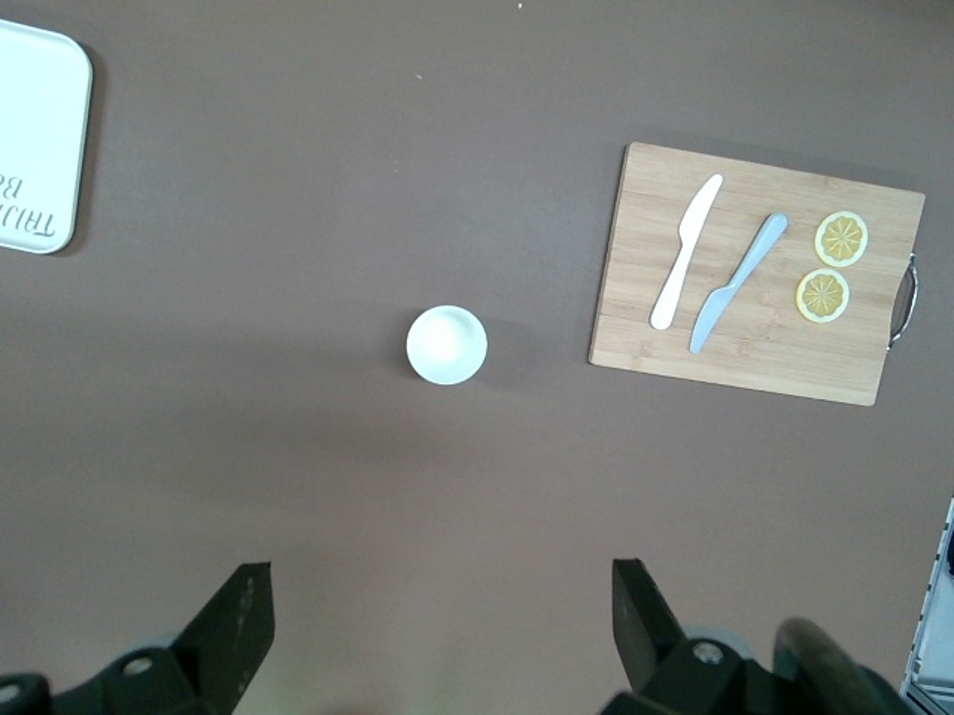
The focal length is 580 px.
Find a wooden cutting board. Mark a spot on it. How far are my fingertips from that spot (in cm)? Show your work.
Where the fingertips would meet: at (442, 569), depth ≈ 16.4 cm
Wooden cutting board: at (763, 346), depth ≈ 63.3 cm
Forward = object depth - fingertip depth = 63.3 - 16.4 = 46.9 cm
Right of the fingertips ≈ 32.3 cm
Down from the fingertips ≈ -7.5 cm
Straight-line distance = sqrt(forward^2 + right^2 + down^2) = sqrt(46.9^2 + 32.3^2 + (-7.5)^2) = 57.4 cm
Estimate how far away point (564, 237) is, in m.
0.621
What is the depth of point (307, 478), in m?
0.648
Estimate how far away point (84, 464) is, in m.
0.638
